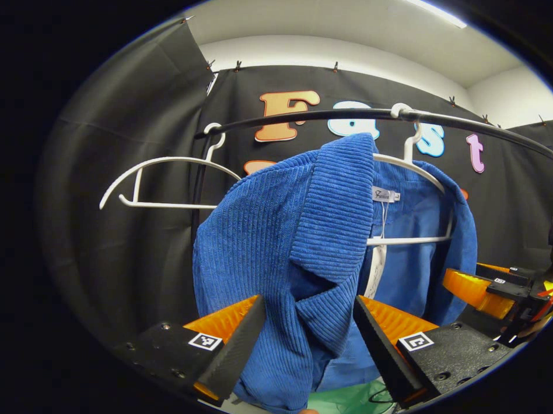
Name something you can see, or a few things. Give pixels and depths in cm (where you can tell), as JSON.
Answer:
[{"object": "paper swing tag", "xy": [375, 270], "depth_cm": 17.7}, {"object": "blue corduroy jacket", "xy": [290, 241]}, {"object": "small white neck label", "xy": [385, 195], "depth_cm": 17.0}, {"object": "dark curved rail", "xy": [348, 115], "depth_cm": 20.4}, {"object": "white hanger", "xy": [406, 165]}]

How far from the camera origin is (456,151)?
0.548 metres

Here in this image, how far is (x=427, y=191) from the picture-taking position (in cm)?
16.7

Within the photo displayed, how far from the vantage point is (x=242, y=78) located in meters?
0.774

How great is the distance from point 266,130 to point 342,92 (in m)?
0.420

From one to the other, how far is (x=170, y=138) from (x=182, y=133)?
0.081 meters

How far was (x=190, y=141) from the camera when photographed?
744 mm

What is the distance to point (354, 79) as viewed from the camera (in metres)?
0.677

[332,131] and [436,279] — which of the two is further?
[332,131]

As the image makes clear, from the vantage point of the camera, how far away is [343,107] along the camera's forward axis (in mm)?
681

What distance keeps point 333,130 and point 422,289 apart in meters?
0.721

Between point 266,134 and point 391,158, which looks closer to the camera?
point 391,158

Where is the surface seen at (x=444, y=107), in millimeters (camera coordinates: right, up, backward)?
(884, 658, -559)

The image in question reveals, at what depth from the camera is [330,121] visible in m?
0.686

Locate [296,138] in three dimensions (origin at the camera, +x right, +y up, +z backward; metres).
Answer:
(0.073, 0.322, -0.718)

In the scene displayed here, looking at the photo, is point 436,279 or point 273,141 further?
point 273,141

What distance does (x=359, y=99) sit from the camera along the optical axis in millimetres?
672

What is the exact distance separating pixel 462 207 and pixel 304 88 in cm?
87.6
